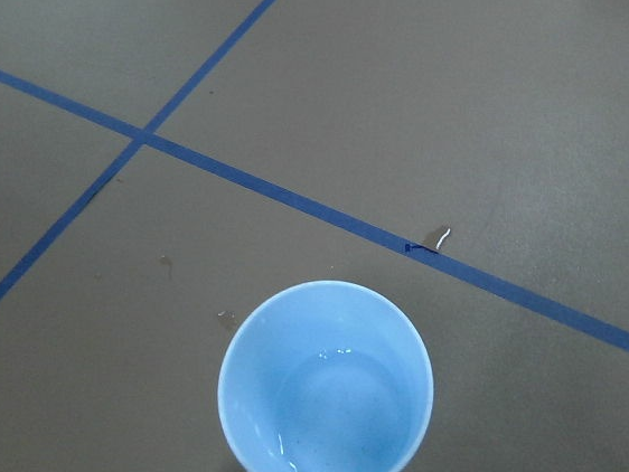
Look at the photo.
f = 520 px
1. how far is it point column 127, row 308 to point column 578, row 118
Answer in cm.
30.3 cm
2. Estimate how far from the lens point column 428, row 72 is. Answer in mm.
366 mm
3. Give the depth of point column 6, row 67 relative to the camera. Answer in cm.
43.7 cm
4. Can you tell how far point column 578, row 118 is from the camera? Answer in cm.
32.7 cm
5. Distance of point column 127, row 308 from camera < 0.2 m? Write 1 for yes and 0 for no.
0
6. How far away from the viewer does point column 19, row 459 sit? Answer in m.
0.267 m
